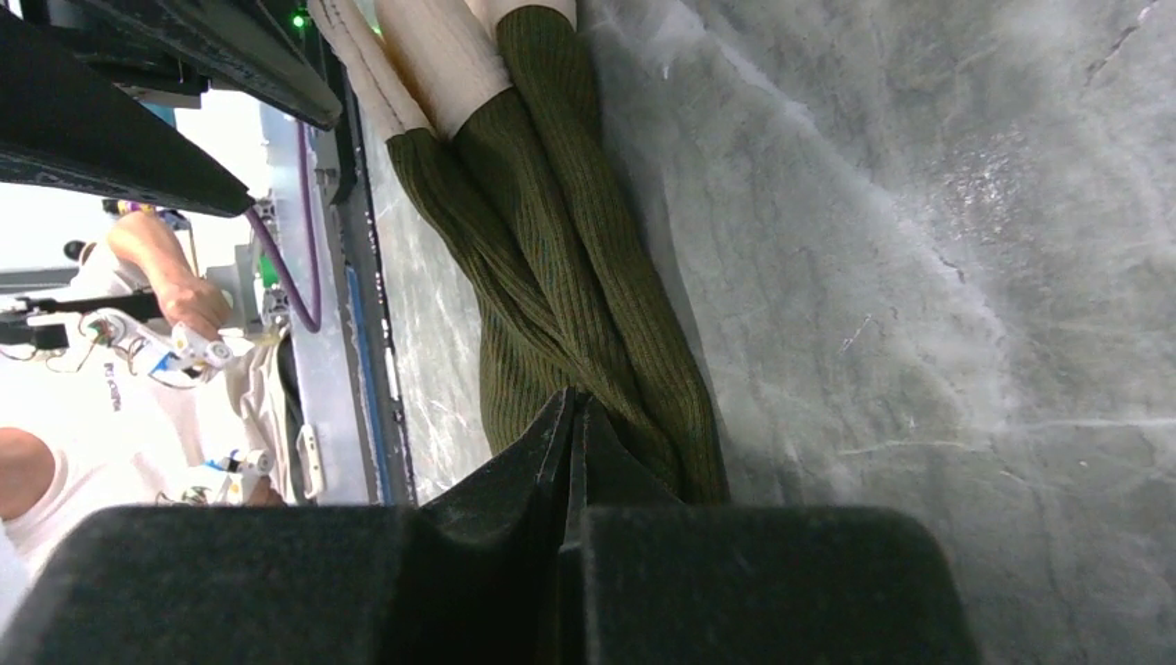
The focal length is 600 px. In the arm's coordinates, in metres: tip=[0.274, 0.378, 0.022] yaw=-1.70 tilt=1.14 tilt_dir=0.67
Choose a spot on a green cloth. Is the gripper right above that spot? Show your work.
Green cloth: pixel (512, 190)
Where the gripper would land: (608, 398)
Offset right in the picture ≈ -0.006 m
Offset up in the picture ≈ 0.053 m
Picture right, in the arm's axes = (cos(yaw), sin(yaw)) = (cos(-1.70), sin(-1.70)) = (-0.129, -0.992)
Picture up, in the arm's axes = (-sin(yaw), cos(yaw)) = (0.992, -0.129)
Move = offset right · picture right + offset up · picture up = -0.006 · (-0.129, -0.992) + 0.053 · (0.992, -0.129) = (0.053, -0.001) m
New position = tip + move = (0.274, 0.378) + (0.053, -0.001) = (0.327, 0.377) m
Distance to move = √(0.053² + (-0.001)²) = 0.053 m
Lined up (within 0.02 m)? 0.053 ≥ 0.02, so no
